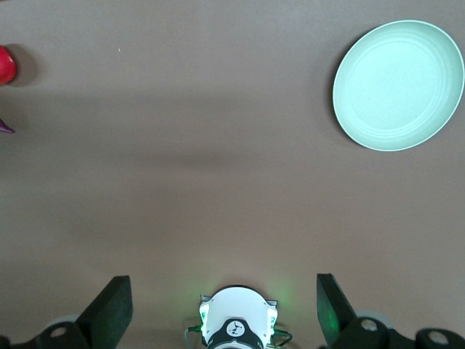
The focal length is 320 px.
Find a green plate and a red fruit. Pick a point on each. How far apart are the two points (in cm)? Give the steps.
Green plate: pixel (401, 76), depth ≈ 56.2 cm
Red fruit: pixel (0, 70), depth ≈ 54.1 cm
Gap across the image ≈ 70.6 cm
Depth gap = 56.2 - 54.1 = 2.1 cm
Total distance = √(gap across the image² + depth gap²) = √(70.6² + 2.1²) = 70.6 cm
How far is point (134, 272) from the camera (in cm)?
74.2
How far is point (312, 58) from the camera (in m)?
0.559
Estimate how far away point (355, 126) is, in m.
0.589
